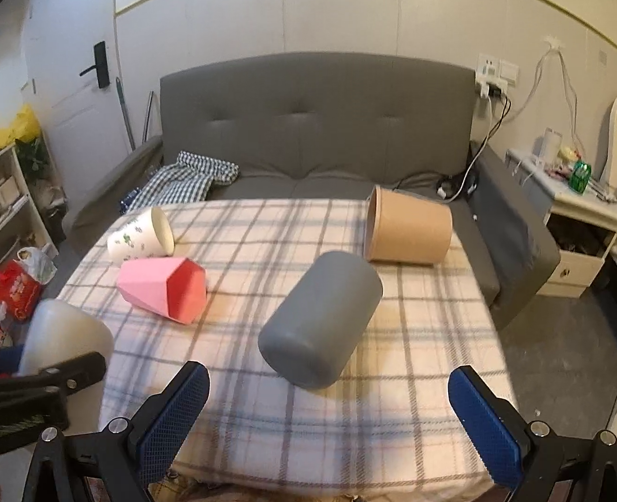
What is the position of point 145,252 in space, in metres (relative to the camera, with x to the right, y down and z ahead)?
(-0.214, -0.003, 0.333)

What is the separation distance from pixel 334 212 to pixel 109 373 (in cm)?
36.7

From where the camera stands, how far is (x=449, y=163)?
87.6cm

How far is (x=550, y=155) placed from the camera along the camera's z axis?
77.2cm

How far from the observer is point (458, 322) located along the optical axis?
0.261m

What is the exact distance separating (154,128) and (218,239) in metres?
1.059

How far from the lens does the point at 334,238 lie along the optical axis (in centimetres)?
38.0

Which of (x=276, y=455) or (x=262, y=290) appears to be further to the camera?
(x=262, y=290)

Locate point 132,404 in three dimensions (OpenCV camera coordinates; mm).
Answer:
(-169, 135, 202)

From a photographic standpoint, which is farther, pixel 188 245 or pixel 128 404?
pixel 188 245

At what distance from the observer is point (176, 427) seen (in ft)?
0.238

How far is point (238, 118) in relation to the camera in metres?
0.942

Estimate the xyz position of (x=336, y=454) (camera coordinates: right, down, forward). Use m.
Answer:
(0.018, 0.149, 0.173)

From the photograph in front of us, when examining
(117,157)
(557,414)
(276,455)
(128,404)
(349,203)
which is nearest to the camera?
(276,455)

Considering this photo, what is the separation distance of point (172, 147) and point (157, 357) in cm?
103.2

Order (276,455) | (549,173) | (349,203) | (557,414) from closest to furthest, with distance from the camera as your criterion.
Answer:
(276,455), (349,203), (557,414), (549,173)

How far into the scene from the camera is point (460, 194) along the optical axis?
869 mm

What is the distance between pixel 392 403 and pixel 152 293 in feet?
0.791

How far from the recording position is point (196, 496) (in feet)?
0.540

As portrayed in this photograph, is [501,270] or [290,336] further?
[501,270]

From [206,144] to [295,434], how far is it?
1056mm

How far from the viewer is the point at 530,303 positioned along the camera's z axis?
0.870 metres

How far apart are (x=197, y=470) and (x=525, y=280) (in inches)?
27.23
